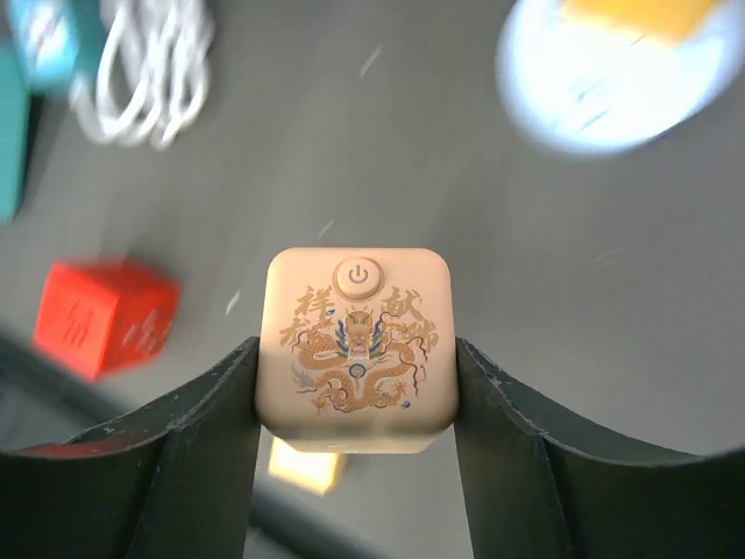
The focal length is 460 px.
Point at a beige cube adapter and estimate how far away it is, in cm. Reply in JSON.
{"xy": [357, 377], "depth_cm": 12.0}
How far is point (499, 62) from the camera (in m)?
0.257
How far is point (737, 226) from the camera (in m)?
0.231
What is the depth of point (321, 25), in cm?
28.6
